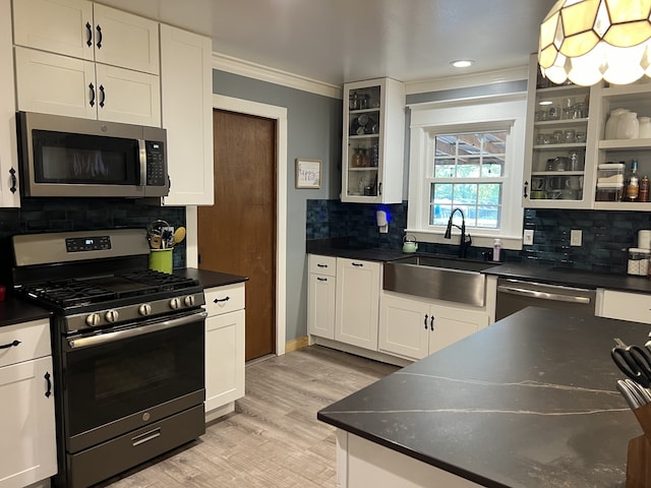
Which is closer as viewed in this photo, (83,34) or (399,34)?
(83,34)

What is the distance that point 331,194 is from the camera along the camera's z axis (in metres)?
4.62

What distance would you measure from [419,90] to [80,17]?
2.70 meters

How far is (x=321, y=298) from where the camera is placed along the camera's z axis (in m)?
4.38

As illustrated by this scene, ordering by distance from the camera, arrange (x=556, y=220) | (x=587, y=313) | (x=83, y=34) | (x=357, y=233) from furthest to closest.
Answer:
(x=357, y=233)
(x=556, y=220)
(x=587, y=313)
(x=83, y=34)

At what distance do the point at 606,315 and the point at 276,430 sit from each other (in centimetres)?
207

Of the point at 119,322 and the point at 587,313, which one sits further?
the point at 587,313

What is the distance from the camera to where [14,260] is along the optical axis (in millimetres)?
2439

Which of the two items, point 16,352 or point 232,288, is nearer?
point 16,352

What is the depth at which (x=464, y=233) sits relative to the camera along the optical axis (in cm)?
404

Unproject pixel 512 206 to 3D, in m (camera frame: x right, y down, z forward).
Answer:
(1.47, -0.29, 3.88)

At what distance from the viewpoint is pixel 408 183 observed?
4410 mm

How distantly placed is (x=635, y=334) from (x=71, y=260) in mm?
2677

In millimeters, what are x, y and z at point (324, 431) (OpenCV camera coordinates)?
(-3, 1121, 2945)

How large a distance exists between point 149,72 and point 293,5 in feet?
2.94

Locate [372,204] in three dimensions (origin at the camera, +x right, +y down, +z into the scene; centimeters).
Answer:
(45, -37, 465)

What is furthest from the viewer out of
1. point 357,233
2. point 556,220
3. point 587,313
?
point 357,233

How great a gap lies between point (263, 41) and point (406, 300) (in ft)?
7.05

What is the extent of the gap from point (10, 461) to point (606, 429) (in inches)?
89.1

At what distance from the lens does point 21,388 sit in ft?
6.91

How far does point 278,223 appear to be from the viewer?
13.5 feet

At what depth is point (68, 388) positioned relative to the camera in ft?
7.09

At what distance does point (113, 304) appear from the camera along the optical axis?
7.45 feet
